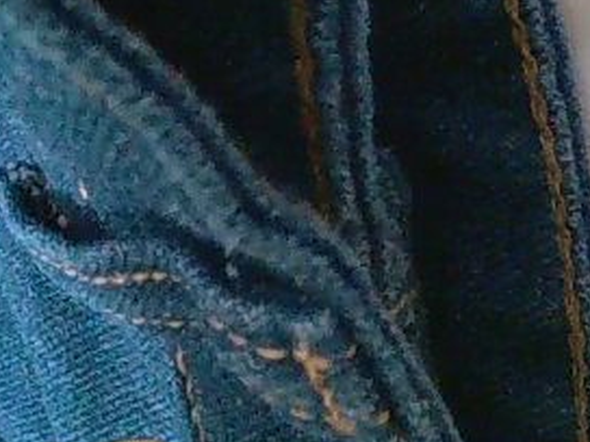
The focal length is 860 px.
For this image, determine the depth of the spot at (x=385, y=386). Use cm. Answer: 7.5 cm.
what's the real distance the spot at (x=465, y=141) to the spot at (x=573, y=163)
Use cm. Answer: 1.0 cm.
In this picture, how far from the camera is the spot at (x=437, y=163) (cm)? Answer: 8.1 cm.
Depth reading at the spot at (x=465, y=141) (cm)? Answer: 7.9 cm.
Find the depth of the spot at (x=502, y=154). Use cm. Answer: 7.8 cm.
